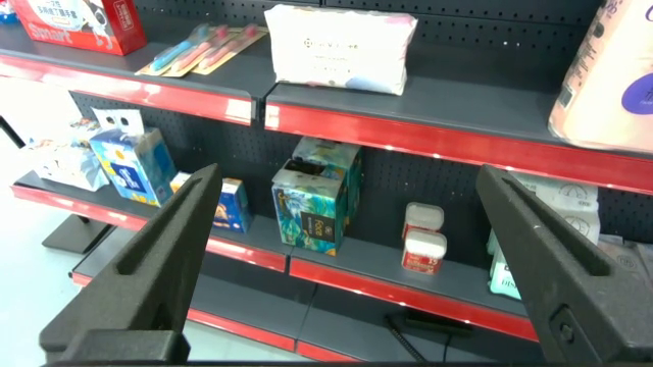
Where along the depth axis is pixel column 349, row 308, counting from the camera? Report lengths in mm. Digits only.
1001
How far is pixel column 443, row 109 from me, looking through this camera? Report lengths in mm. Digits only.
456
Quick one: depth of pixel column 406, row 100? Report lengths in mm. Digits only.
476
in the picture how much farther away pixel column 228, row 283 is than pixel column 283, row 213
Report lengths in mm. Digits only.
361
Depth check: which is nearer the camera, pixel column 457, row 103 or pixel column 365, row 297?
pixel column 457, row 103
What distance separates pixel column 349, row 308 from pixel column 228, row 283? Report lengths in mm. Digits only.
388
